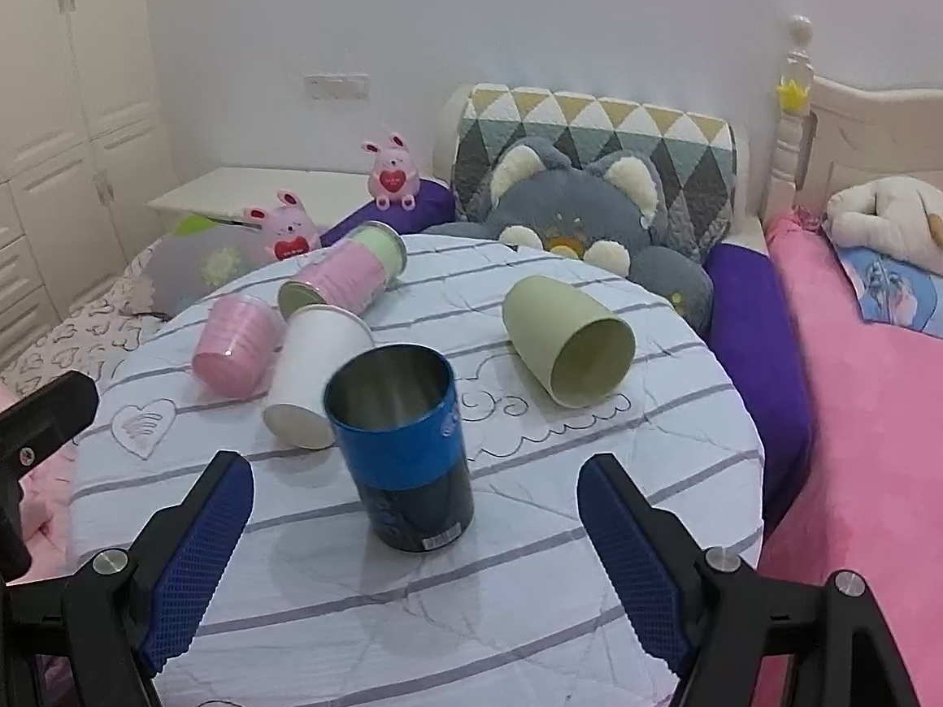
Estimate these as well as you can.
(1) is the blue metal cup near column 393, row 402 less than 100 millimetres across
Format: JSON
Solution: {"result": true}
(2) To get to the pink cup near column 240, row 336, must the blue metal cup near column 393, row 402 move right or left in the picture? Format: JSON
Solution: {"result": "left"}
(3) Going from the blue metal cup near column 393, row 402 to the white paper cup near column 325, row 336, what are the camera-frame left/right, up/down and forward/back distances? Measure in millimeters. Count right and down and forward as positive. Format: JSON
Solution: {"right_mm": -52, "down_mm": -36, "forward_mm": 83}
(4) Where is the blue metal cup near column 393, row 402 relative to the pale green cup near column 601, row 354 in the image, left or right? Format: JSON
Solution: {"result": "left"}
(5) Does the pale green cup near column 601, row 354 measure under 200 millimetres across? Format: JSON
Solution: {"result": true}
